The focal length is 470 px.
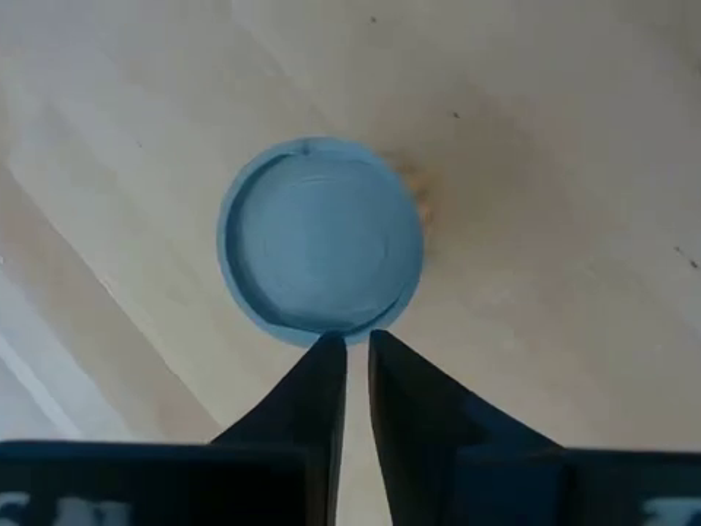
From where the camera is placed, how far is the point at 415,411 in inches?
2.81

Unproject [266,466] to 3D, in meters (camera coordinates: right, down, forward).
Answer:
(-0.006, 0.015, 0.034)

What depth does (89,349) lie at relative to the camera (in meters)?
0.24

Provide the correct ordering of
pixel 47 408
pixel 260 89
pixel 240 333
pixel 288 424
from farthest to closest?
1. pixel 47 408
2. pixel 240 333
3. pixel 260 89
4. pixel 288 424

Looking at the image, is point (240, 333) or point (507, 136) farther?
point (240, 333)

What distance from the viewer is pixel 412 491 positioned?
7.4 centimetres

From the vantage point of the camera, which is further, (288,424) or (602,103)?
(602,103)

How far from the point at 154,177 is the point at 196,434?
0.13 meters

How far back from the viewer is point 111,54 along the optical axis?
208mm

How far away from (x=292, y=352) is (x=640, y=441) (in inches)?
5.61

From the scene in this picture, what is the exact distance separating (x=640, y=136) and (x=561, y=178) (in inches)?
1.07

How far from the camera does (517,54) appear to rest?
0.566ft

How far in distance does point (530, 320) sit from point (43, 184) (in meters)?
0.24

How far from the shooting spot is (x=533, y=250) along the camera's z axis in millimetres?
184

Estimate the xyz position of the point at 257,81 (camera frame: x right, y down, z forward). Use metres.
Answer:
(-0.039, -0.076, 0.195)

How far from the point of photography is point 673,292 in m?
0.18

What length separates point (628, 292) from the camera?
0.588 feet
